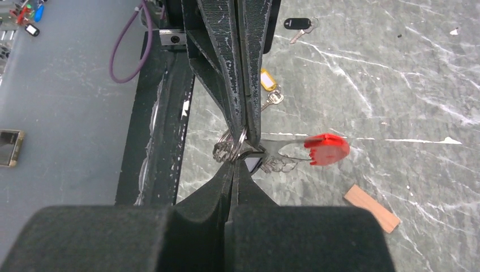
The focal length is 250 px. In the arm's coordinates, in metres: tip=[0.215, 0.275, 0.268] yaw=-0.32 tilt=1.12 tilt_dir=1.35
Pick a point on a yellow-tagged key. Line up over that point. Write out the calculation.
Yellow-tagged key: at (269, 84)
Spot straight below the gripper: (276, 184)
Offset right in the image ≈ -0.006 m
Offset up in the image ≈ 0.172 m
Image right, in the arm's axes = (cos(yaw), sin(yaw)) = (cos(-0.32), sin(-0.32)) = (0.949, -0.315)
Image up, in the arm's axes = (-sin(yaw), cos(yaw)) = (0.315, 0.949)
Move = offset right * image right + offset up * image up = -0.006 * (0.949, -0.315) + 0.172 * (0.315, 0.949) = (0.048, 0.165) m
New position = tip + move = (0.215, 0.275) + (0.048, 0.165) = (0.263, 0.440) m
Length of the move = sqrt(0.048^2 + 0.165^2) = 0.172 m
Lined up to begin with (within 0.02 m)? 0.172 >= 0.02, so no
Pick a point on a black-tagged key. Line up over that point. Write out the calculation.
Black-tagged key: at (295, 24)
Spot straight below the gripper: (276, 184)
Offset right in the image ≈ 0.045 m
Offset up in the image ≈ 0.288 m
Image right, in the arm's axes = (cos(yaw), sin(yaw)) = (cos(-0.32), sin(-0.32)) = (0.949, -0.315)
Image up, in the arm's axes = (-sin(yaw), cos(yaw)) = (0.315, 0.949)
Move = offset right * image right + offset up * image up = 0.045 * (0.949, -0.315) + 0.288 * (0.315, 0.949) = (0.133, 0.259) m
New position = tip + move = (0.215, 0.275) + (0.133, 0.259) = (0.348, 0.534) m
Length of the move = sqrt(0.133^2 + 0.259^2) = 0.291 m
Lined up to begin with (within 0.02 m)? 0.291 >= 0.02, so no
